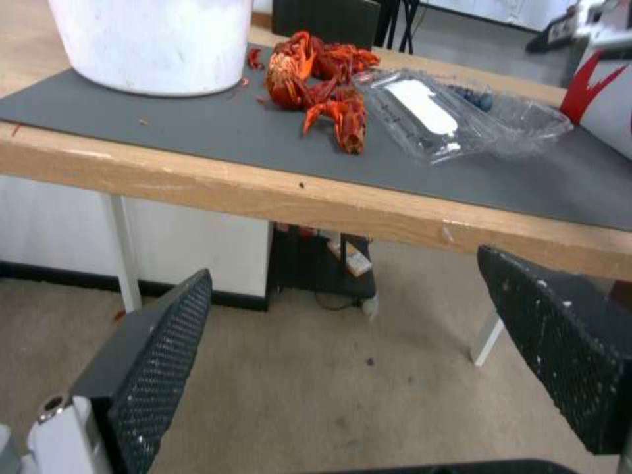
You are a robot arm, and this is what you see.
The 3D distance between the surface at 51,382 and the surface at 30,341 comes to 0.163 m.
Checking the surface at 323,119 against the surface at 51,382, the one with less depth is the surface at 323,119.
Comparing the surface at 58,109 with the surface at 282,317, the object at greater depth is the surface at 282,317.
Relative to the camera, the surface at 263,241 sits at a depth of 1.099 m.
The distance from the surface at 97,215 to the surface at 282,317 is 0.688 m.
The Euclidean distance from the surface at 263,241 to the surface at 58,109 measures 0.834 m.
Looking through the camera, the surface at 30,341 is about 1.007 m away.
